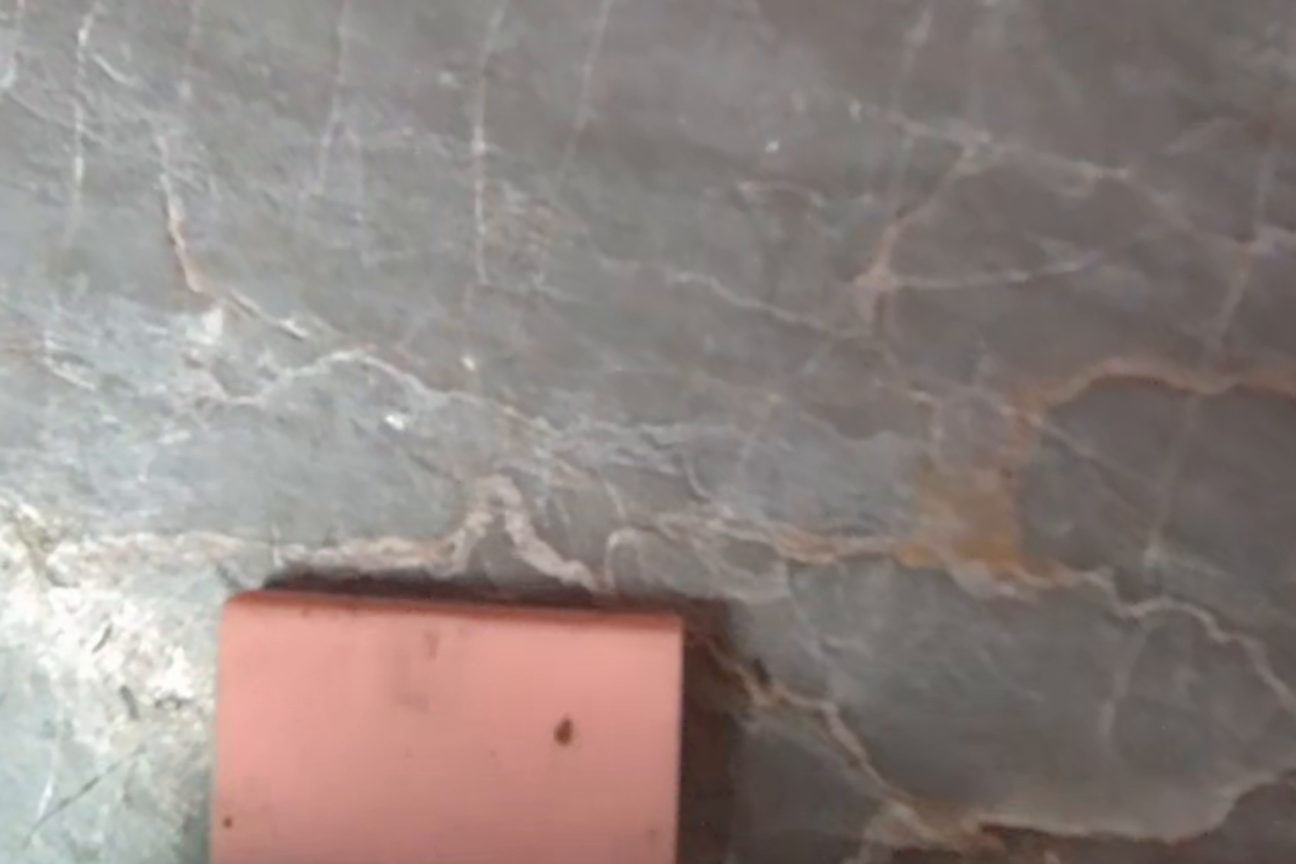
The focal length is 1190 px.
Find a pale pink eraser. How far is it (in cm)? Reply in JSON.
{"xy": [441, 750], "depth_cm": 11.0}
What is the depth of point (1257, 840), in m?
0.110
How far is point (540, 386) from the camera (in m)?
0.119
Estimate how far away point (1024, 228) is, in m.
0.114
